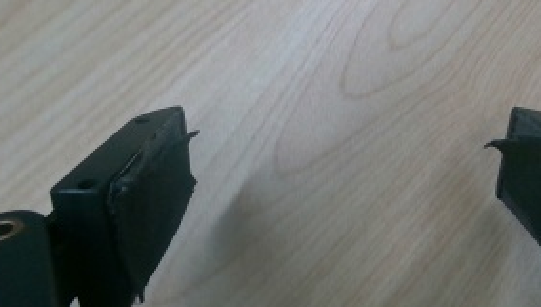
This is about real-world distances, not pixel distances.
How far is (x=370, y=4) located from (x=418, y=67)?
2.9 centimetres

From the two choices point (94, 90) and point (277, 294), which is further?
point (94, 90)

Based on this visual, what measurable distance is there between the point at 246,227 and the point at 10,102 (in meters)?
0.092

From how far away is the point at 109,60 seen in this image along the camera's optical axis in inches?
5.77

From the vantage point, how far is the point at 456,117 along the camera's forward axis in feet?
0.398

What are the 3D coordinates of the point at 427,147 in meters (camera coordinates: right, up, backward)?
(0.048, 0.002, -0.121)

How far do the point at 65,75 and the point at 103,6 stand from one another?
29 mm

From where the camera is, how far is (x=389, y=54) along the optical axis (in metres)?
0.131

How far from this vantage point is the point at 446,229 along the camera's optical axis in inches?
4.46

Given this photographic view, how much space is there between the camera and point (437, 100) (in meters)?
0.124

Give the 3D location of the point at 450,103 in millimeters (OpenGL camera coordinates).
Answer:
(56, 15, -123)

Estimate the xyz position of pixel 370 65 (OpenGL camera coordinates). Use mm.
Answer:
(33, 29, -131)

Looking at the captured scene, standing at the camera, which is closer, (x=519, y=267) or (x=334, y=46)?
(x=519, y=267)

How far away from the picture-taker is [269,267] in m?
0.119

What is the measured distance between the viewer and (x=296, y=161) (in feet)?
0.416

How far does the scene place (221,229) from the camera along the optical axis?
4.94 inches

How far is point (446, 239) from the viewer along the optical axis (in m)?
0.113

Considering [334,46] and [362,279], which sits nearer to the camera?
[362,279]

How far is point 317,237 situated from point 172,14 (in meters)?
0.092

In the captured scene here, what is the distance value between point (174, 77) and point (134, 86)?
14 mm

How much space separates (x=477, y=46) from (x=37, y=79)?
0.486 ft
